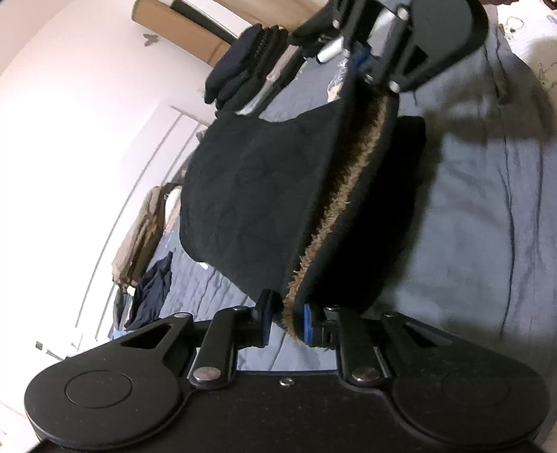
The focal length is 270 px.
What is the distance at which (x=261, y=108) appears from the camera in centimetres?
80.3

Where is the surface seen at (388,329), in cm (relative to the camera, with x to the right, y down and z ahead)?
(3.7, 3.5, 8.2)

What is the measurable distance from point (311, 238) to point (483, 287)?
0.101m

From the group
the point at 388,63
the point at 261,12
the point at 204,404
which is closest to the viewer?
the point at 204,404

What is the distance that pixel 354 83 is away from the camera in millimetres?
151

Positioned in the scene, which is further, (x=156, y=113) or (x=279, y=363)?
(x=156, y=113)

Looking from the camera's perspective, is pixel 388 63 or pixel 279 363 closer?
pixel 388 63

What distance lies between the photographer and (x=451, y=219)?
0.475 feet

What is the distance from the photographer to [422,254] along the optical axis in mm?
152

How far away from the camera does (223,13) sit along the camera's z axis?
1418 millimetres

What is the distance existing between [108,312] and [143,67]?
180.5 centimetres

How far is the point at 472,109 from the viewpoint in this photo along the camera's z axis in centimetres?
16.3

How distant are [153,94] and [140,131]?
33.2cm

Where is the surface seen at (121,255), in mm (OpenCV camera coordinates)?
(-868, 158, 1301)

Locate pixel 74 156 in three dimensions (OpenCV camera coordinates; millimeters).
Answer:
(-1392, -475, 1408)

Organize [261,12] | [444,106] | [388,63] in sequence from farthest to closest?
1. [261,12]
2. [444,106]
3. [388,63]

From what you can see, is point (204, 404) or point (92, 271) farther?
point (92, 271)

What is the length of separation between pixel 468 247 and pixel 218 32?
7.023ft

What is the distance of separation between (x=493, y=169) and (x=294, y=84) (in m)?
0.617

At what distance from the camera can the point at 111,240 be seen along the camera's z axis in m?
1.493

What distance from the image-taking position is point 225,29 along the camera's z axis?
5.199 ft

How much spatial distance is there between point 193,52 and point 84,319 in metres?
2.113

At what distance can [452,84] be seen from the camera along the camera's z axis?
0.192 m
